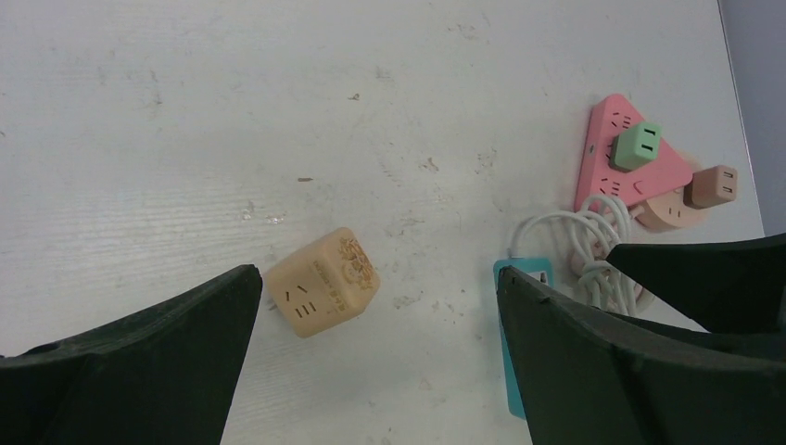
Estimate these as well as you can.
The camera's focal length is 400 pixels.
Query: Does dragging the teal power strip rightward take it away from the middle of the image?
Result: yes
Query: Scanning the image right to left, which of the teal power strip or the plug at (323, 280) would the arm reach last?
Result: the plug
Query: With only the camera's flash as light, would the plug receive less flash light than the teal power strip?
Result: no
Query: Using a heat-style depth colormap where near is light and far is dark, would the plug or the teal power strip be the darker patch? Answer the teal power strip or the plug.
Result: the teal power strip
